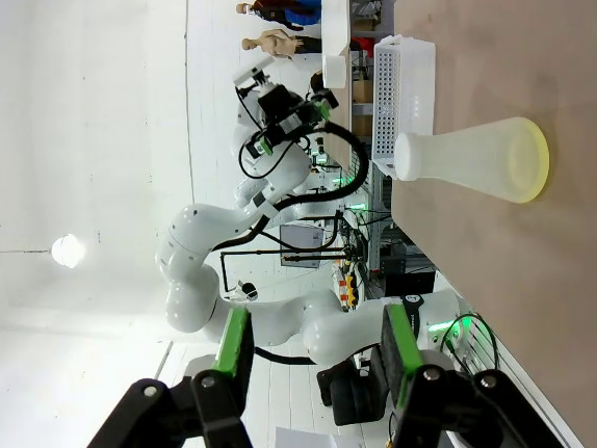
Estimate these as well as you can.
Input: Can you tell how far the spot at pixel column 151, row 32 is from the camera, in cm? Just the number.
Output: 351.2
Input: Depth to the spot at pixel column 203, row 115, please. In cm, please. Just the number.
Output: 390.3
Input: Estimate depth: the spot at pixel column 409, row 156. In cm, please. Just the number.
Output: 31.9
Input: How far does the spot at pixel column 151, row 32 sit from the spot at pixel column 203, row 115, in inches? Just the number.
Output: 44.6
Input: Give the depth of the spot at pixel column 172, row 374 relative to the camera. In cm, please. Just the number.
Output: 300.5
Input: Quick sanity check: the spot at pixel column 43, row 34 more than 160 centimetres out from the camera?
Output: Yes.
